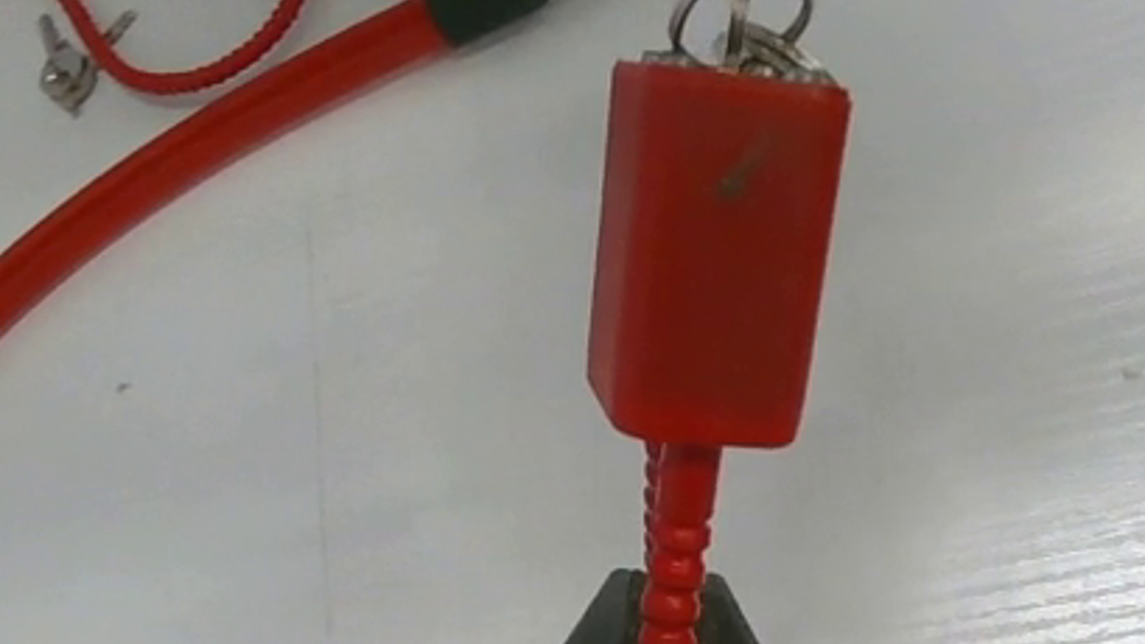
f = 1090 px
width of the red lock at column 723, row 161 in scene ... 18 millimeters
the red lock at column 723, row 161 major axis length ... 29 millimeters
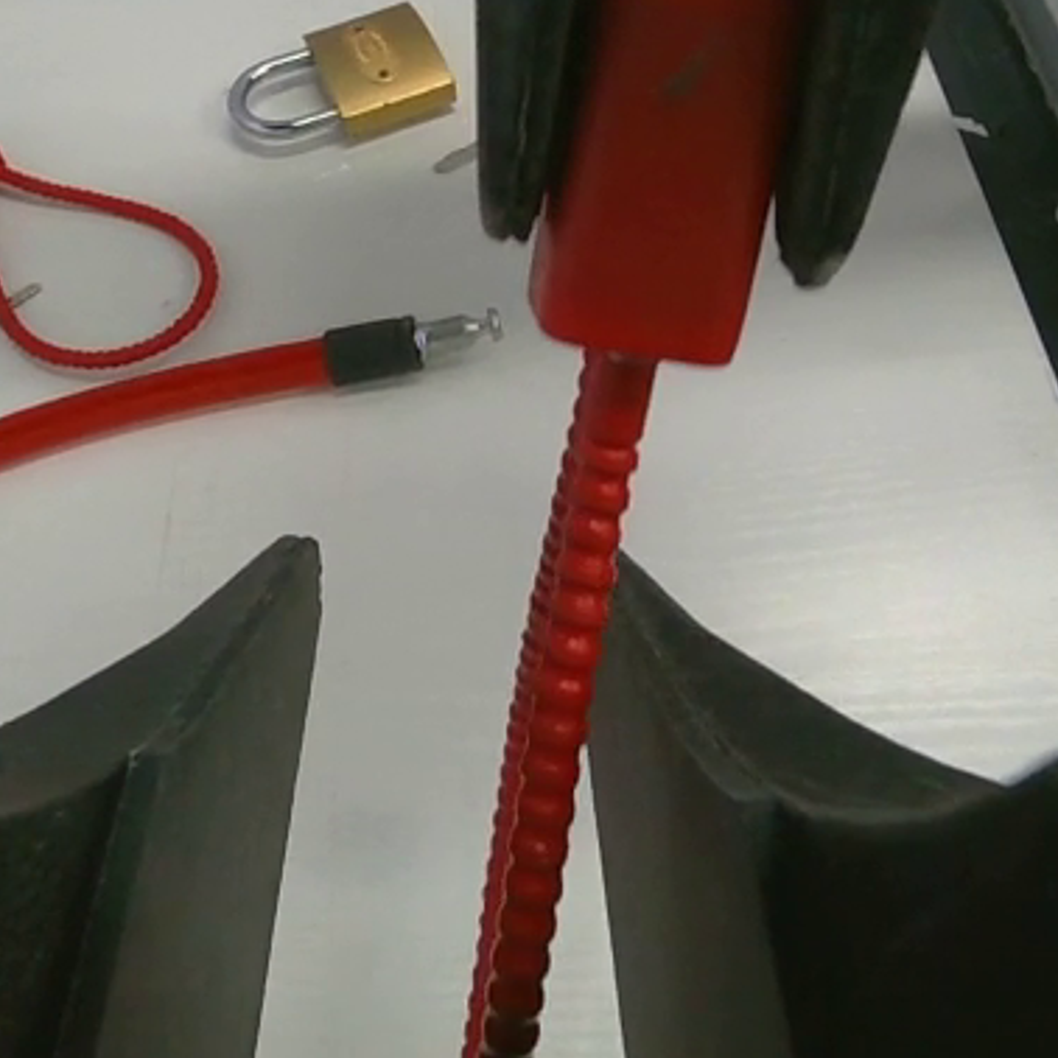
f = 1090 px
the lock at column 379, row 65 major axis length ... 73 millimeters
